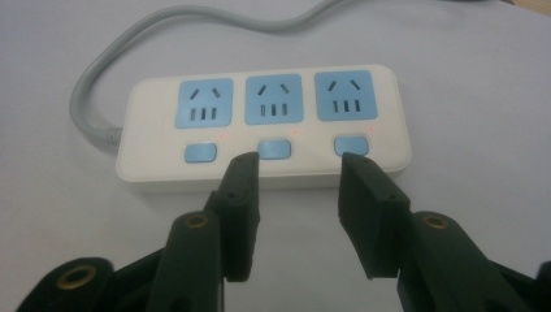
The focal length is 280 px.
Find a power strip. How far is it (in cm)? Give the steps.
Pixel: (300, 115)
Edge pixels: (120, 138), (405, 123)
Span in the image = sqrt((405 - 120)**2 + (138 - 123)**2) = 285 px
True span ~ 16.6 cm
Distance = focal length * true span / span in the image = 280 * 16.6 / 285 = 16.3 cm
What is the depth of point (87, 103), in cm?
21.5
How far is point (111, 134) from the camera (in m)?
0.18
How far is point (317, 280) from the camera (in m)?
0.16
